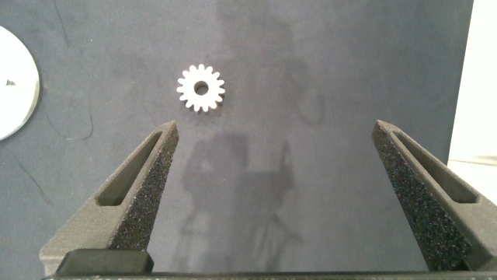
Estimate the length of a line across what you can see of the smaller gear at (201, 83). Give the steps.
Actual size ≈ 4.8 cm
Edges: (199, 109), (203, 64)
Apparent size = sqrt((203 - 199)^2 + (109 - 64)^2) = 45 px
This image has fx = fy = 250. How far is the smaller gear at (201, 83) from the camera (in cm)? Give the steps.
Depth = focal length * actual size / apparent size = 250 * 4.8 / 45 = 26.7 cm
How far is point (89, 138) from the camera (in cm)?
28.4
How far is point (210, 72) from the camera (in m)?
0.268
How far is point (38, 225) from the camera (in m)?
0.281
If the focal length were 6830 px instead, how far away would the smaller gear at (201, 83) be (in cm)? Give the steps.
Depth = focal length * actual size / apparent size = 6830 * 4.8 / 45 = 728.5 cm
